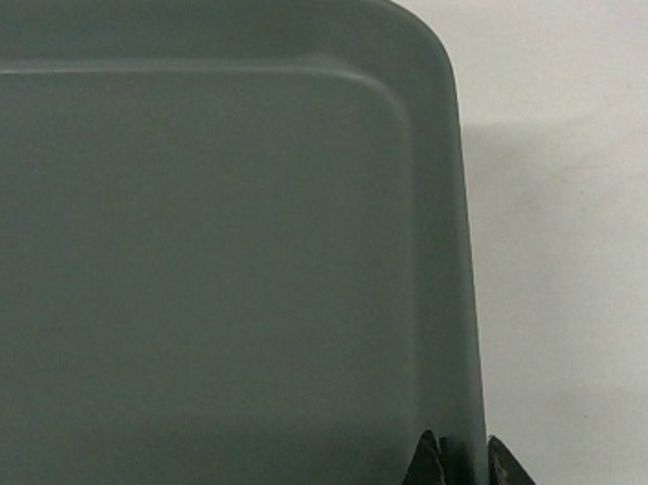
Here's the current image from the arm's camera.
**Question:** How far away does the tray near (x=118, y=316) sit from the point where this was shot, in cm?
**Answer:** 12.6 centimetres.

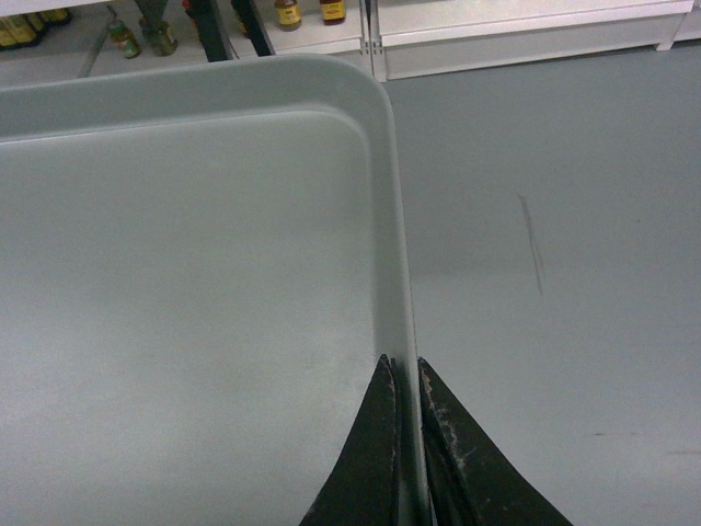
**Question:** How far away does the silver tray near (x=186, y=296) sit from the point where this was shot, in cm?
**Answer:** 12.3 centimetres.

